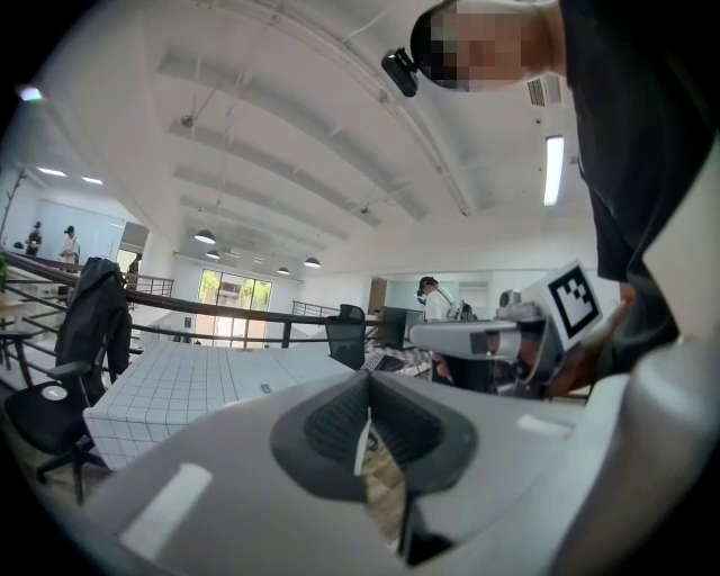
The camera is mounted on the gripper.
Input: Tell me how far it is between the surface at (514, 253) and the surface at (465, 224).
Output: Roughly 121cm.
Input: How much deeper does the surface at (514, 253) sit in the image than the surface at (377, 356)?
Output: My estimate is 101cm.
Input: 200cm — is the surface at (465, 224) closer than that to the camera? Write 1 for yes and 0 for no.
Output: 0
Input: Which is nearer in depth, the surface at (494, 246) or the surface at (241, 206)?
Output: The surface at (494, 246) is closer to the camera.
